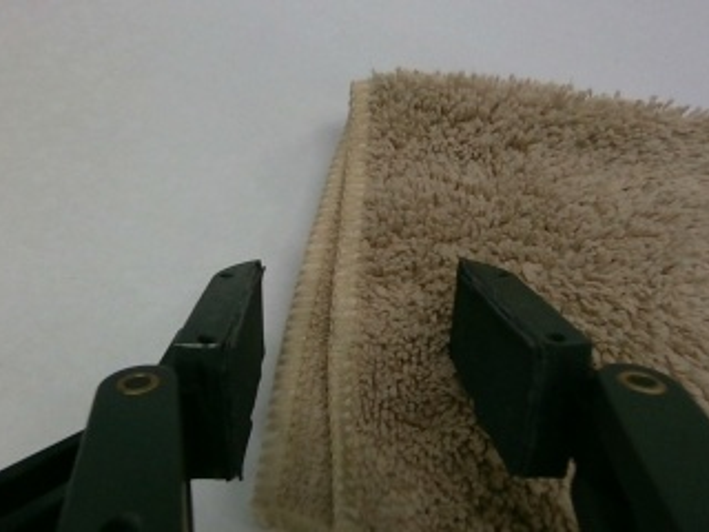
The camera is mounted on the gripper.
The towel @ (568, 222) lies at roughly 108 mm from the camera.
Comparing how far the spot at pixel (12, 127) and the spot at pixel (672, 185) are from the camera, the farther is the spot at pixel (12, 127).
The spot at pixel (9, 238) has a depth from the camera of 126 mm.
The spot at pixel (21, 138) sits 140 mm from the camera.
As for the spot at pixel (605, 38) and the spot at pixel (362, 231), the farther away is the spot at pixel (605, 38).
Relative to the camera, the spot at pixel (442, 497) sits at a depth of 82 mm.
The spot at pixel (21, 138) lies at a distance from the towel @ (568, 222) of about 155 mm.
